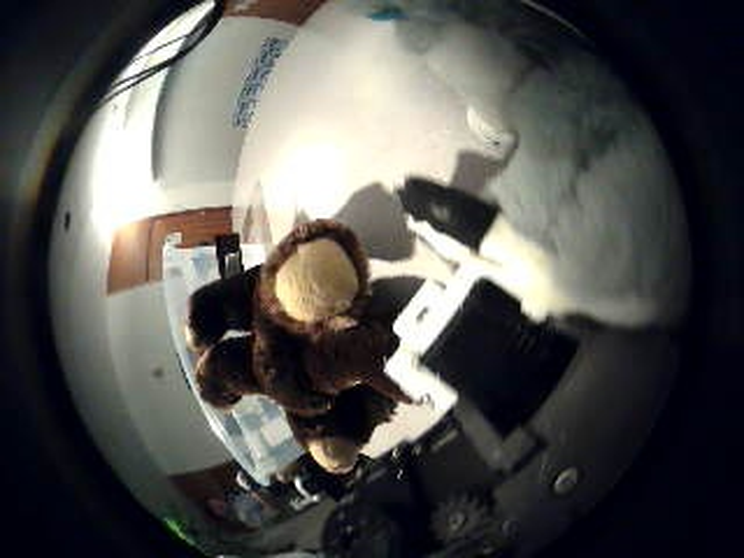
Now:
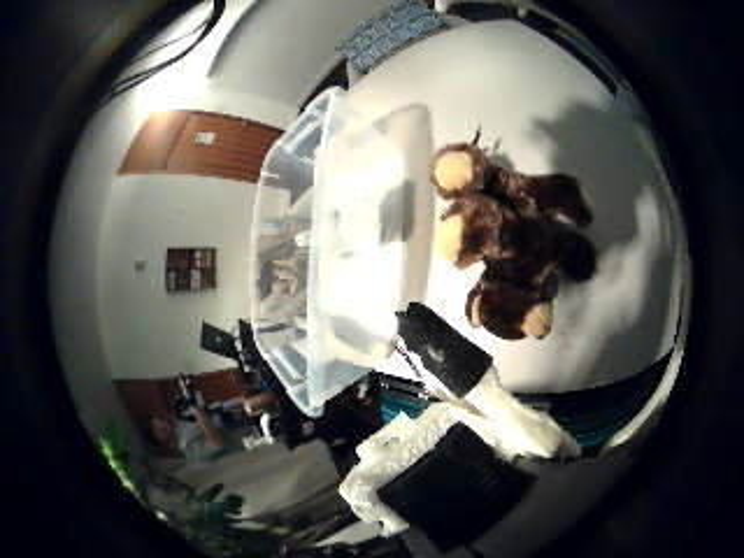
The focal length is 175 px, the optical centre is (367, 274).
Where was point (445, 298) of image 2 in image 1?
hidden
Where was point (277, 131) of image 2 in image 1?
[230, 208]
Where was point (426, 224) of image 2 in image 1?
hidden
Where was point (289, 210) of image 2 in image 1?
hidden
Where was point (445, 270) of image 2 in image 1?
hidden
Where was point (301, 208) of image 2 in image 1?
hidden
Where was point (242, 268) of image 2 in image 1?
hidden
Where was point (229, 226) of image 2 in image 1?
hidden
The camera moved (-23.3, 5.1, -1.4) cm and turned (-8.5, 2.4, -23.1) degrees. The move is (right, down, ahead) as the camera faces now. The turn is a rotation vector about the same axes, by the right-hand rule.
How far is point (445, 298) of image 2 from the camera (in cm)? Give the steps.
In image 1: hidden, so can't triangulate
Depth ≈ 25.1 cm
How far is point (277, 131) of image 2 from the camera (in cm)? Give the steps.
In image 1: (230, 208)
Lens distortion: too large to triangulate
Depth ≈ 244.8 cm
